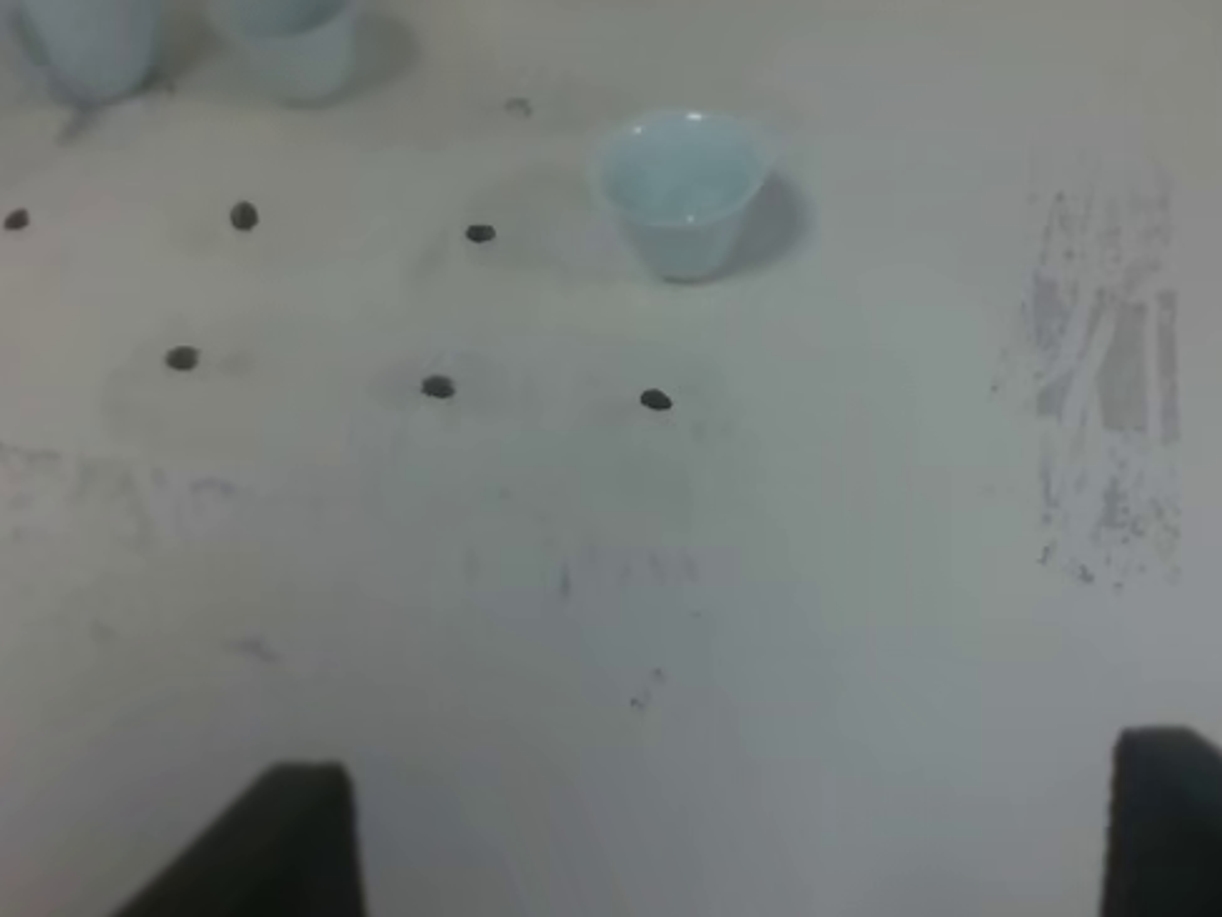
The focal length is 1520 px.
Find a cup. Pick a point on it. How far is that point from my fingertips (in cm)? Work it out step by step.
Where the fingertips would meet: pixel (698, 808), depth ≈ 12.0 cm
Cup: pixel (291, 11), depth ≈ 60.6 cm
Ahead = object depth - fingertip depth = 60.6 - 12.0 = 48.6 cm
Right of the fingertips ≈ -15.1 cm
Down from the fingertips ≈ -19.5 cm
Straight-line distance = √(ahead² + right² + down²) = √(48.6² + (-15.1)² + (-19.5)²) = 54.5 cm
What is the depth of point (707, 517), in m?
0.459
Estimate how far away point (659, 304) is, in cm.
52.1
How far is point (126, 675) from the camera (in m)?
0.436
